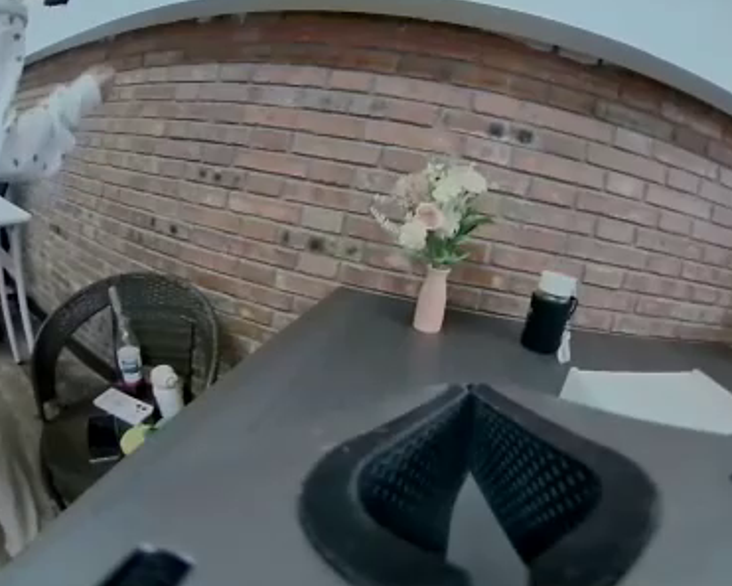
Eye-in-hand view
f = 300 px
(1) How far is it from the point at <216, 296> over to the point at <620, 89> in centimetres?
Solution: approx. 126.1 cm
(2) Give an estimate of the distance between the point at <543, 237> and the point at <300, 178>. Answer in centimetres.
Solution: approx. 62.3 cm
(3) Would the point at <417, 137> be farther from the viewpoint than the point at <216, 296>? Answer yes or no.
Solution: no
